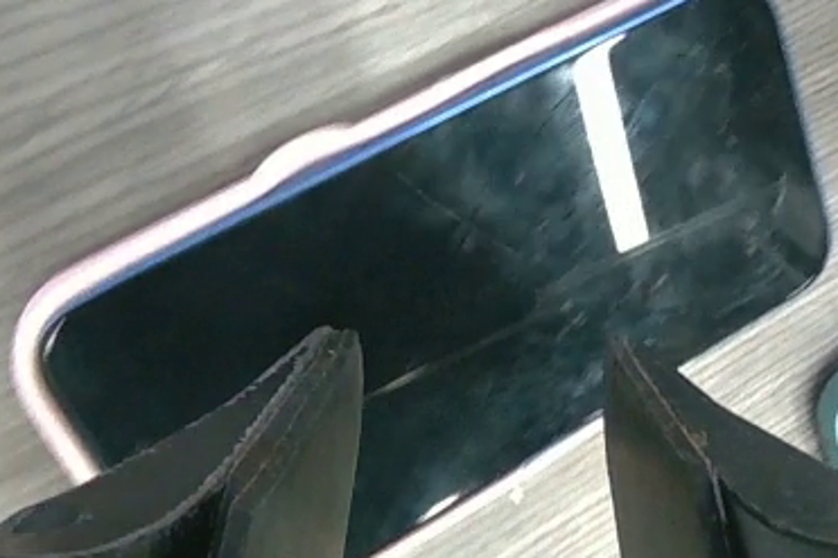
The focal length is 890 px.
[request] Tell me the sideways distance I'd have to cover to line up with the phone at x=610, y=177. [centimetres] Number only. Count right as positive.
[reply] 2.5
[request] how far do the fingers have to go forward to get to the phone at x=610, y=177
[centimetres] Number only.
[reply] 3.8
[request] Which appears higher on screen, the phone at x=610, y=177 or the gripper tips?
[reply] the phone at x=610, y=177
